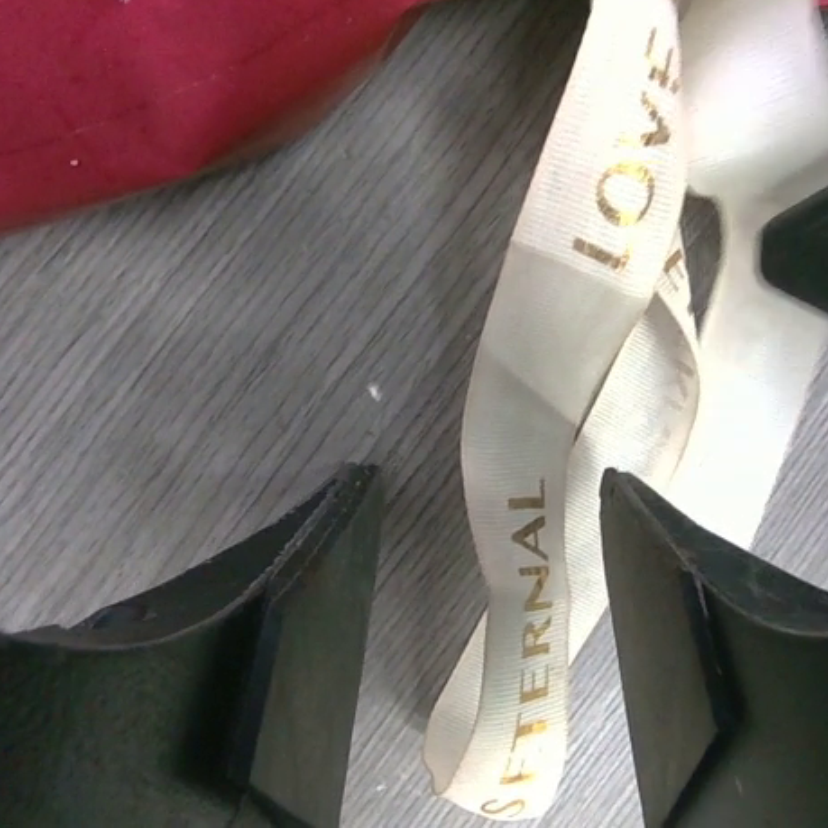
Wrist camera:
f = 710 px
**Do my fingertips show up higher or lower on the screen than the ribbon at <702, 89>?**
Lower.

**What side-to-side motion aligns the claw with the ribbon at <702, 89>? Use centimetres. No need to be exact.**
Right by 4 centimetres.

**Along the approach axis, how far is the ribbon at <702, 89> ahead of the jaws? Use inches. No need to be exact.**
~2 inches.

